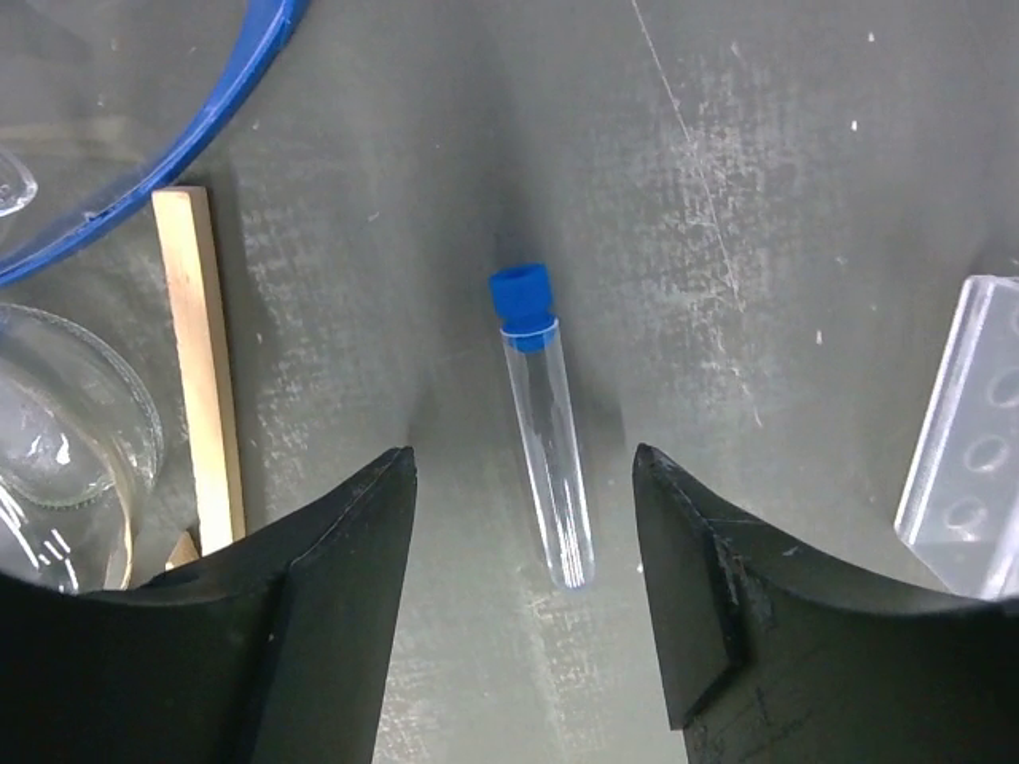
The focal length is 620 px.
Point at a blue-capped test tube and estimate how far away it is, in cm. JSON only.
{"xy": [521, 290], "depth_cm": 13.3}
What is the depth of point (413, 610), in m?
0.18
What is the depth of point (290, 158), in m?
0.13
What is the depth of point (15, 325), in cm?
13.2
